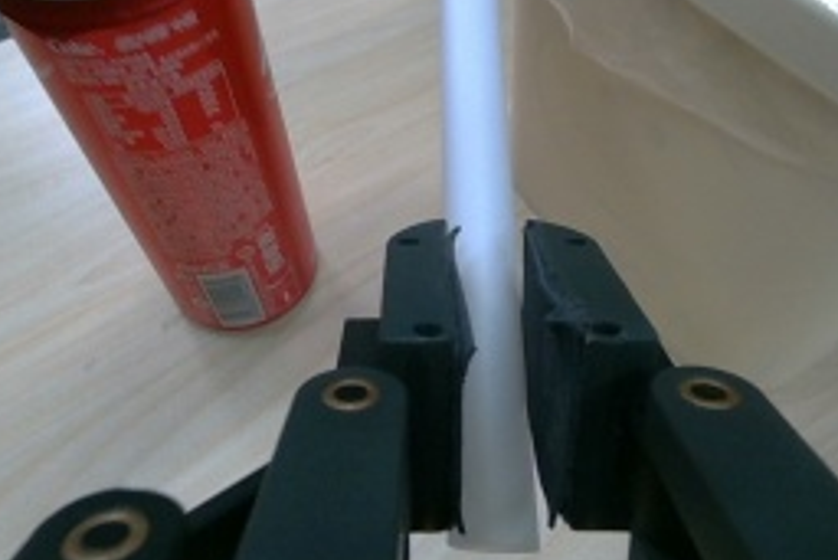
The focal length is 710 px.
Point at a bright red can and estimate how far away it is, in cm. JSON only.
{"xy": [155, 103], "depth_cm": 16.6}
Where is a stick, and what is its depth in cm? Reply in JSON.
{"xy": [479, 152], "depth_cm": 12.5}
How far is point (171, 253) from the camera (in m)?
0.21
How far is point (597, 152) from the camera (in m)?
0.23
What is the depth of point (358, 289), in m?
0.27
